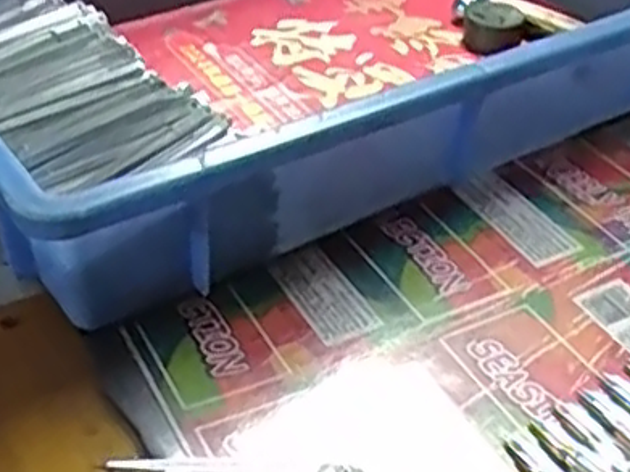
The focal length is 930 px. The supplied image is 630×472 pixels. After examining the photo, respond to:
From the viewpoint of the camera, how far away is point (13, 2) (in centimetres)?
53.5

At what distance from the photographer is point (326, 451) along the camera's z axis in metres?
0.35

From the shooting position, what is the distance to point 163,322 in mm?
396

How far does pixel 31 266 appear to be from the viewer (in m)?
0.39

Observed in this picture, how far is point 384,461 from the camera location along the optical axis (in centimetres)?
34.5

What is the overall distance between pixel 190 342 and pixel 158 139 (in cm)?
9.2

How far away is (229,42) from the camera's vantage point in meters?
0.59

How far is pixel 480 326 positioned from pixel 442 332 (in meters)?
0.02

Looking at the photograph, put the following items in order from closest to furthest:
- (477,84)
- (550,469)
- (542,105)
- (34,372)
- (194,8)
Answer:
(550,469), (34,372), (477,84), (542,105), (194,8)

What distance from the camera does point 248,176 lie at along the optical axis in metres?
0.38

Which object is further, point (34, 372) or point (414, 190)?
point (414, 190)

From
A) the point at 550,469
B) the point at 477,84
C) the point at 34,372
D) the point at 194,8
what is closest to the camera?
the point at 550,469

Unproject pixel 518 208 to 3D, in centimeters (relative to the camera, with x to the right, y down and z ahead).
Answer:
(10.3, -1.4, 47.3)

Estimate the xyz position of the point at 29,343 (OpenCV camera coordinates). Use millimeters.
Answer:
(-121, 46, 390)

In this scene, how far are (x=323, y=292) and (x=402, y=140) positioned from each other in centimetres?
7.8

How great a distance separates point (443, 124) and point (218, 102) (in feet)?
0.52

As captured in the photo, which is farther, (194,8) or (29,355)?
(194,8)

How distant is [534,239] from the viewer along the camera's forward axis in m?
0.45

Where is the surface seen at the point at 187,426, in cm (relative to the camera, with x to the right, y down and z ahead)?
(-4.9, 7.3, 35.6)

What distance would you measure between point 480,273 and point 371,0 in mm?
278

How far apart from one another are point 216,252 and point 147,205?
5.5cm

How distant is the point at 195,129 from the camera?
40.7 centimetres

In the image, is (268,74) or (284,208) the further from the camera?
(268,74)
